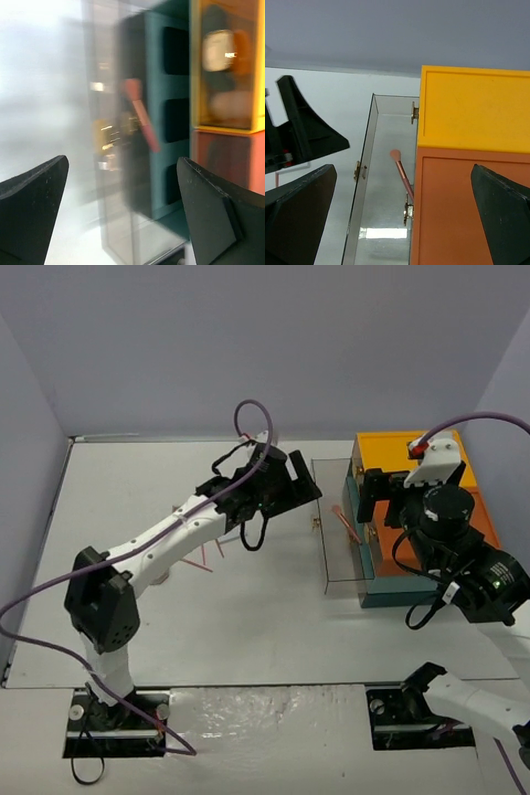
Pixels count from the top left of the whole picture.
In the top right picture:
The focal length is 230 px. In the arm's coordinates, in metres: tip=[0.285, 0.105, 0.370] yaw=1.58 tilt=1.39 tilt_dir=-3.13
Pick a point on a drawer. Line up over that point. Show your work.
Drawer: pixel (384, 230)
Where the gripper would land: (403, 239)
Offset right in the picture ≈ -0.040 m
Offset up in the picture ≈ 0.017 m
Picture right, in the arm's axes = (cos(yaw), sin(yaw)) = (cos(1.58), sin(1.58)) = (-0.009, 1.000)
Picture up, in the arm's axes = (-sin(yaw), cos(yaw)) = (-1.000, -0.009)
Move = offset right * picture right + offset up * picture up = -0.040 * (-0.009, 1.000) + 0.017 * (-1.000, -0.009) = (-0.017, -0.040) m
Target = tip + move = (0.285, 0.105) + (-0.017, -0.040) = (0.268, 0.065) m
Distance to move = sqrt((-0.017)^2 + (-0.040)^2) = 0.043 m
Already lined up (within 0.02 m)? 0.043 >= 0.02, so no
